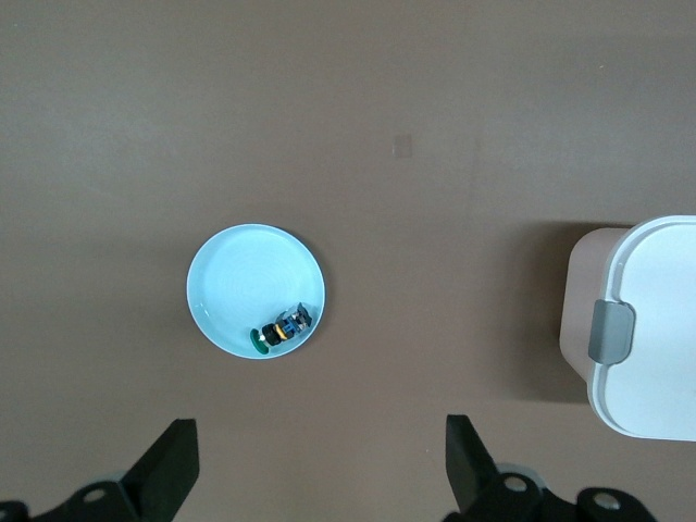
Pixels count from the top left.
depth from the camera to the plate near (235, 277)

The camera is 57.2 centimetres from the plate near (235, 277).

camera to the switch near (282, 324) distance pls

It's roughly 55.0 centimetres from the lens.

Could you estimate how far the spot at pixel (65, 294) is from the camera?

Approximately 58.3 centimetres.

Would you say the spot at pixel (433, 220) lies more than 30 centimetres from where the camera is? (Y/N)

Y.

